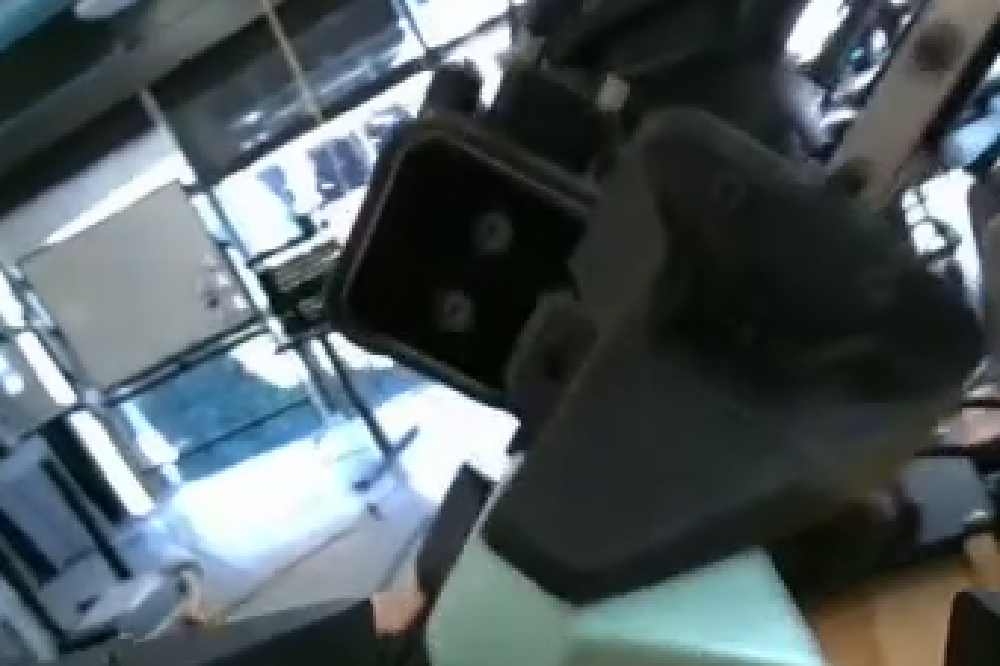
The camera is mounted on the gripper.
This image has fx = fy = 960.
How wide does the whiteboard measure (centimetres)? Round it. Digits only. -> 83
